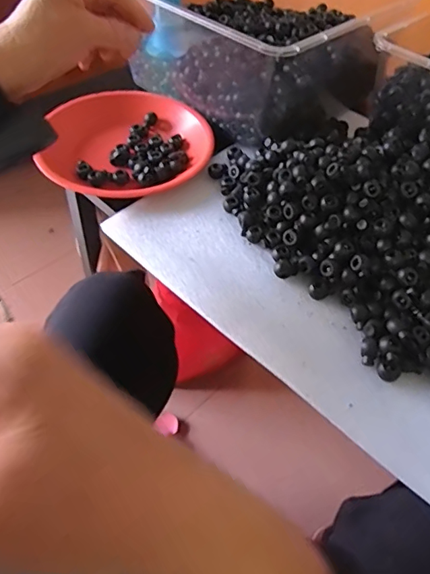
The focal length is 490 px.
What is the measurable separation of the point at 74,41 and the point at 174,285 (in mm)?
218

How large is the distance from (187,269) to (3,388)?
0.308 m

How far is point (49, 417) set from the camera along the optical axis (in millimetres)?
156

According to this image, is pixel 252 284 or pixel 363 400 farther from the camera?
pixel 252 284

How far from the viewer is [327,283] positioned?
1.438ft

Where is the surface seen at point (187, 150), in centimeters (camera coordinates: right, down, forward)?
(-3.2, -16.5, 57.3)

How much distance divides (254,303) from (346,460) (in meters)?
0.738

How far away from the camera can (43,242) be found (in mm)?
1439

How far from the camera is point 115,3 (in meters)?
0.366

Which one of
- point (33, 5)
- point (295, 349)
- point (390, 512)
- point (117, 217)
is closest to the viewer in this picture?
point (33, 5)

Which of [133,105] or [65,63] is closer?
[65,63]

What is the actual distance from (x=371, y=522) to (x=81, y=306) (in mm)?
449

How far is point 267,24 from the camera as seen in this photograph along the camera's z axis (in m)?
0.564

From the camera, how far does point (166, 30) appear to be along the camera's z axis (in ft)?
1.971

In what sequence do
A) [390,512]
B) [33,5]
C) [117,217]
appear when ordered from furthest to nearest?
[390,512] > [117,217] > [33,5]

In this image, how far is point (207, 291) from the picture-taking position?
1.445 ft

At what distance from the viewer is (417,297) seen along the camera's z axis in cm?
40.9

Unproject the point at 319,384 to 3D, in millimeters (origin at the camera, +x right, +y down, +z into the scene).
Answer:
(83, 75, 395)

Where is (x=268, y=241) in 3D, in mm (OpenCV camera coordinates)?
(52, -46, 472)

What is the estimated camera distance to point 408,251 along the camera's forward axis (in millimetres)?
429

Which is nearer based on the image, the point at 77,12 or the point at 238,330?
the point at 77,12

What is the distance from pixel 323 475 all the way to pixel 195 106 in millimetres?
808

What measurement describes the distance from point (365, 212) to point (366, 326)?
10.7cm
